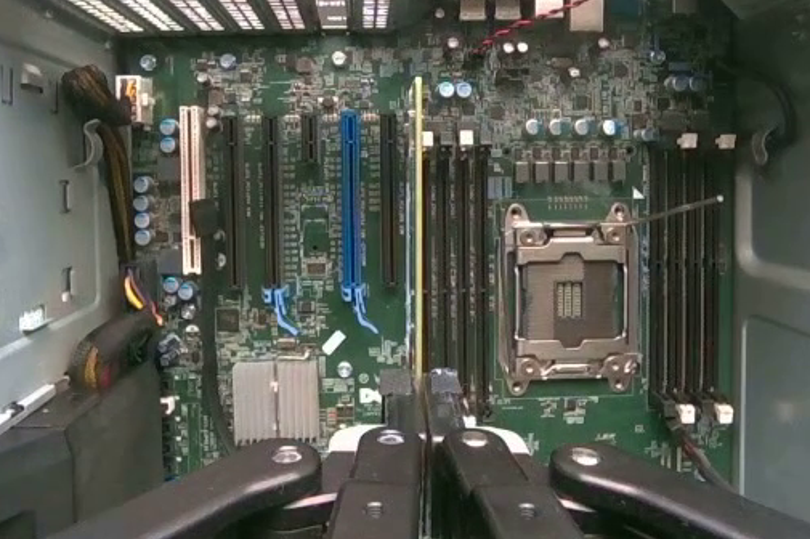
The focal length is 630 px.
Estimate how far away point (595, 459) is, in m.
0.100
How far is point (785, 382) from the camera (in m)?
0.307
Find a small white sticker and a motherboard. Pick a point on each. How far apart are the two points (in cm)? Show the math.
Small white sticker: at (339, 337), depth ≈ 34.0 cm
Motherboard: at (502, 214), depth ≈ 34.1 cm
Gap across the image ≈ 11.0 cm
Depth gap = 34.1 - 34.0 = 0.1 cm
Straight-line distance = √(gap across the image² + depth gap²) = √(11.0² + 0.1²) = 11.0 cm
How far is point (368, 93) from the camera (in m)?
0.338
